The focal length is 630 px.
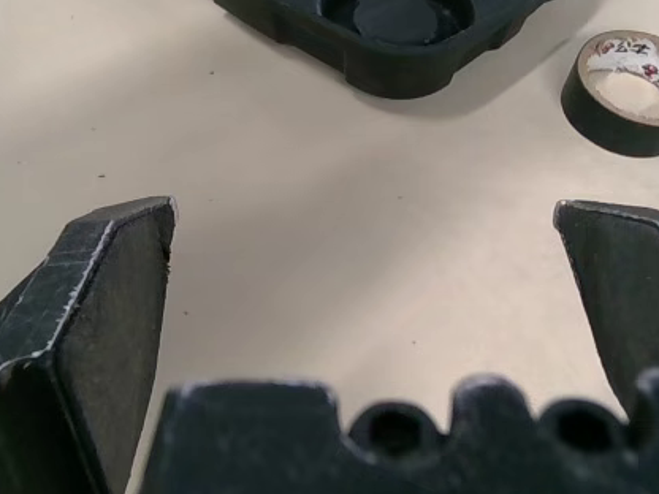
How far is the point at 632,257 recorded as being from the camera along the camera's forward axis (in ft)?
0.266

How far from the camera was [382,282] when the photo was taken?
18.9cm

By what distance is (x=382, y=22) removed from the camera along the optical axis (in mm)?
241

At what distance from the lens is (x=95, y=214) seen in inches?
3.27

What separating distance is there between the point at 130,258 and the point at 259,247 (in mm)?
115

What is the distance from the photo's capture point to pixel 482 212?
0.205 metres

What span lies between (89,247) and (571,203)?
7.2cm

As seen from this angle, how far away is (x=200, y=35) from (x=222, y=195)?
82 mm

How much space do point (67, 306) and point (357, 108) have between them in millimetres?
179

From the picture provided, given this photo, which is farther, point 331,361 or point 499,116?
point 499,116

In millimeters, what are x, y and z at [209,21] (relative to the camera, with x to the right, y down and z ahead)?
(-49, -93, 252)

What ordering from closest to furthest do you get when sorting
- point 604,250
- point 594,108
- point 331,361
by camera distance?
point 604,250, point 331,361, point 594,108

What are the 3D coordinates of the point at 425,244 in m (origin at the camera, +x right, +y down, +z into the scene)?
(0.030, -0.001, 0.197)

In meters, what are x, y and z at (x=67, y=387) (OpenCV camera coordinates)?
(-0.025, 0.013, 0.061)

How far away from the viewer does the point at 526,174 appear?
21.7 cm

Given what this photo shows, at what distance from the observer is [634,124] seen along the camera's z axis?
0.718 feet

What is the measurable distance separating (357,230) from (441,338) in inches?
1.69

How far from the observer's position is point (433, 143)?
22.2 cm

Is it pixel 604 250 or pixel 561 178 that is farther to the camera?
pixel 561 178

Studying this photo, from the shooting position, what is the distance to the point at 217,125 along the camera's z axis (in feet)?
0.726

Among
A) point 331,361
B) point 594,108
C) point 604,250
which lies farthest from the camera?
point 594,108

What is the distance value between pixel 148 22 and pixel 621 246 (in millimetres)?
221

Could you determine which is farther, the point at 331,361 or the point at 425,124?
the point at 425,124
